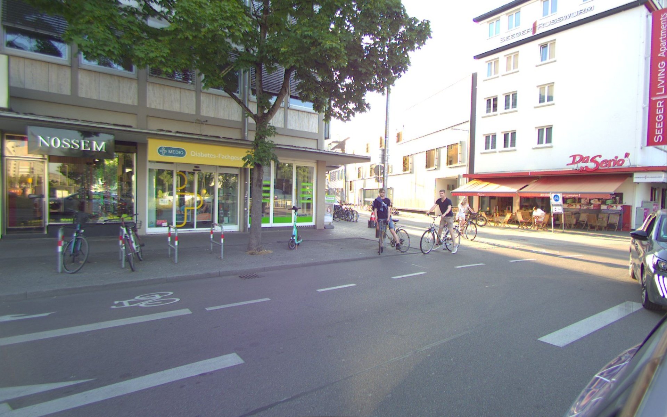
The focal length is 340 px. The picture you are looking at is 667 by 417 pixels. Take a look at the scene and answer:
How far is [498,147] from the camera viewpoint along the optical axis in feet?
87.4

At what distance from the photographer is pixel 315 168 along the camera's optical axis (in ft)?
51.2

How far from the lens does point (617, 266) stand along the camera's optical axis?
26.6 ft

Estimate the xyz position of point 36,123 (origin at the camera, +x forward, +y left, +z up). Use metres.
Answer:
(8.72, 7.40, 1.98)

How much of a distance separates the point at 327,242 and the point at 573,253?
7.37 metres

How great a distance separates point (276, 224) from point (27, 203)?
9.46 m

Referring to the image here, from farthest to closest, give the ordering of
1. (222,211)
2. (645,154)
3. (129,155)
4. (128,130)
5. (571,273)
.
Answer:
(645,154), (222,211), (129,155), (128,130), (571,273)

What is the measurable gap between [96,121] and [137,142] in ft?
4.12

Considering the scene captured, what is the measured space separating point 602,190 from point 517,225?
4737mm

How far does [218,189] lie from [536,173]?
21.3 metres

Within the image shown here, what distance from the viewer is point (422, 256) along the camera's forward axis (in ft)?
30.7

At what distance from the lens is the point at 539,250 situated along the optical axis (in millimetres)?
10723

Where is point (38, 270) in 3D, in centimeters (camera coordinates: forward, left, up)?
(657, 555, -120)

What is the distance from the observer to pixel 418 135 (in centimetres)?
3762

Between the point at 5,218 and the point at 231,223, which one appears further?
the point at 231,223

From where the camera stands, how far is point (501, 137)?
2652 cm

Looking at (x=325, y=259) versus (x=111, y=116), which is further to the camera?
(x=111, y=116)

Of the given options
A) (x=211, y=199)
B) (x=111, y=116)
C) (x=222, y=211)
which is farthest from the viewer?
(x=222, y=211)

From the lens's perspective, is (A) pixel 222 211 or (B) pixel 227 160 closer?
(B) pixel 227 160

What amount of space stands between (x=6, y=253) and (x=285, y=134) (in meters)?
9.64

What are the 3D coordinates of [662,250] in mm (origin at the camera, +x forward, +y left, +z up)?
(4941, -4779, -636)

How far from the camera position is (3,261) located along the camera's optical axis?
7.16m

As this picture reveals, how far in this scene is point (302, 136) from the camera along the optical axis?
49.8 ft
